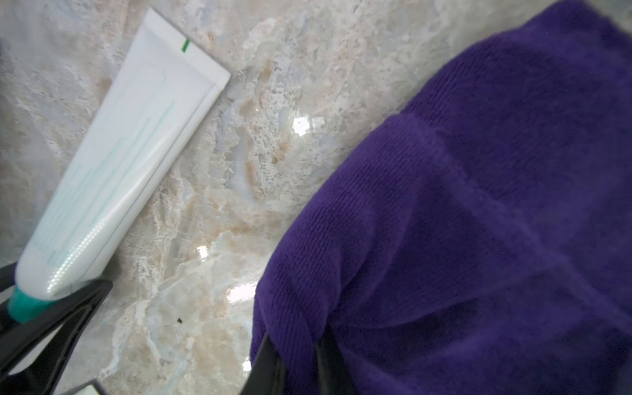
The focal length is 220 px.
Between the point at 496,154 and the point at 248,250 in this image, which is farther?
the point at 248,250

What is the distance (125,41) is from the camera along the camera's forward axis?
11.3 cm

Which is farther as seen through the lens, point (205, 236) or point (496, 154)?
point (205, 236)

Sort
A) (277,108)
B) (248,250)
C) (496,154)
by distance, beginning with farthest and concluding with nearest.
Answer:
(248,250) > (277,108) > (496,154)

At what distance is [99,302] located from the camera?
0.482 ft

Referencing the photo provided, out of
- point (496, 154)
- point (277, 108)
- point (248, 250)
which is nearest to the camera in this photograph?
point (496, 154)

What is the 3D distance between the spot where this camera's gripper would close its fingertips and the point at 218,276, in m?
0.068

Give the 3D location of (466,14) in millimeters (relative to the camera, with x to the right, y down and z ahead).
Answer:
(64, -67, 87)

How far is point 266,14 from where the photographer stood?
10.0 centimetres

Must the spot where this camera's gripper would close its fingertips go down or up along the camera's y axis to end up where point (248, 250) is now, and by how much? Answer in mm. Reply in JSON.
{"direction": "up", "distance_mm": 22}

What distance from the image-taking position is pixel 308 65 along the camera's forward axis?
3.98 inches

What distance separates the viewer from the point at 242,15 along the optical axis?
102 millimetres

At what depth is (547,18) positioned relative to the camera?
8.1 centimetres

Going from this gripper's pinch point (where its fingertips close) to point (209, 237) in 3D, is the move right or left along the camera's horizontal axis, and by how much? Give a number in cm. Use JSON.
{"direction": "left", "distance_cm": 5.7}

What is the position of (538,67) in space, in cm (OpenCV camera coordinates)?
(8.4, -4.4, 8.0)

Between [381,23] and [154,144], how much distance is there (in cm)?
12.6

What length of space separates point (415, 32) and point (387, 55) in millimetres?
13

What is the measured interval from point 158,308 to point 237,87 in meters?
0.143

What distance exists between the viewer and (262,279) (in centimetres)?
8.4

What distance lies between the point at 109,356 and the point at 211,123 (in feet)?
0.621

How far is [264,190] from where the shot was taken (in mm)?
118

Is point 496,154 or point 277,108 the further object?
point 277,108

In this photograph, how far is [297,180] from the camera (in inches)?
4.49

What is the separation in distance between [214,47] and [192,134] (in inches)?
1.62

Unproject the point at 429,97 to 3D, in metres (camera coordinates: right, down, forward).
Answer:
(0.051, -0.038, 0.090)

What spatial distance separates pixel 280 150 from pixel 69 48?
126mm

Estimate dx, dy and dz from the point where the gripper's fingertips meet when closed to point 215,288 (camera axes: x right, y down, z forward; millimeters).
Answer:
(-56, 2, 43)
